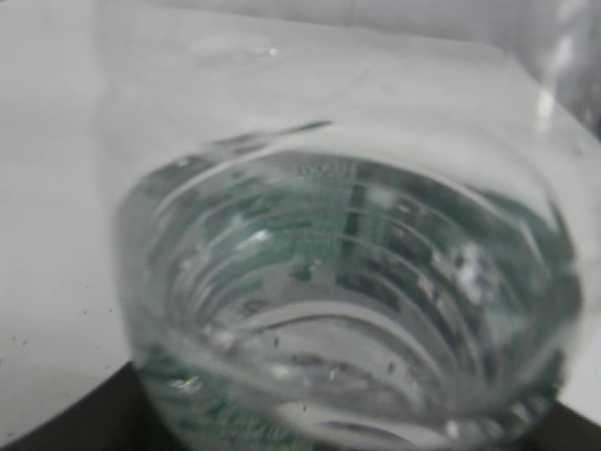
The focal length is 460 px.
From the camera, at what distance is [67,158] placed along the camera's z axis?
250mm

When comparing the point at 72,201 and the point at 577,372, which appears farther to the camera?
the point at 72,201

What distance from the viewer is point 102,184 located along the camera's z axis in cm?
23.7

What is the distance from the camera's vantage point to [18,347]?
0.492ft

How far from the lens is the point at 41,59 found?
369 millimetres

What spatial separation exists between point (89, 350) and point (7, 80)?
0.855 ft

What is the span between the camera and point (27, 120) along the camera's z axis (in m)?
0.280

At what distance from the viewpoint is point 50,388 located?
140 mm

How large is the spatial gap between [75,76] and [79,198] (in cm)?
17.0

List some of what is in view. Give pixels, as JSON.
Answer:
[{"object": "ribbed wall", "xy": [347, 301]}]

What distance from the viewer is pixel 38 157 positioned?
0.247 meters

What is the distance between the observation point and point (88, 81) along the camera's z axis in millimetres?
344

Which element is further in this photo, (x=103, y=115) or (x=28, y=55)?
(x=28, y=55)

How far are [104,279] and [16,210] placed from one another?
0.063m

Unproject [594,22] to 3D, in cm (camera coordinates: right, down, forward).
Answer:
(34.4, -22.0, 54.4)

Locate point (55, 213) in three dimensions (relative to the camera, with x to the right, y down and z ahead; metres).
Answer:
(-0.110, 0.002, 0.210)

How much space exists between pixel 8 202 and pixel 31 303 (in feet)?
0.230

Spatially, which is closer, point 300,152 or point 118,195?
point 118,195
